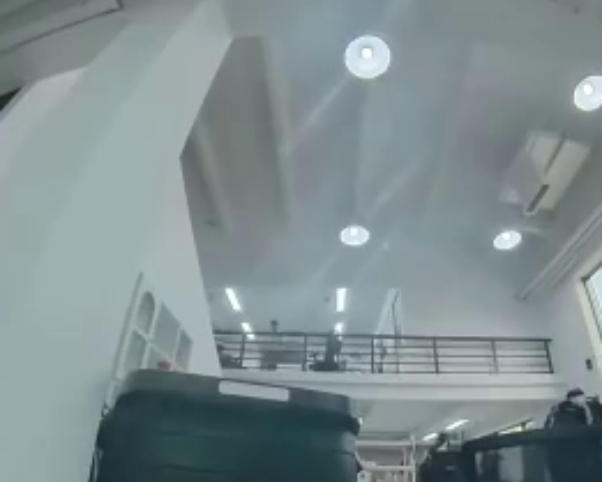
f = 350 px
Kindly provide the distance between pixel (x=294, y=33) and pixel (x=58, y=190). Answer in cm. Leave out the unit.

119.1

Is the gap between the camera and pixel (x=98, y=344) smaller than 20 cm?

no

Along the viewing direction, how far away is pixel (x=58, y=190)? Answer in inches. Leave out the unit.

19.3

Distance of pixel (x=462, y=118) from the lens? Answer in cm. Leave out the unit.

525.1

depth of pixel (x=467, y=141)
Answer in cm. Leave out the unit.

548.7

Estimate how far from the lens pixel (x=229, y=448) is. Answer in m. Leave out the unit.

0.537

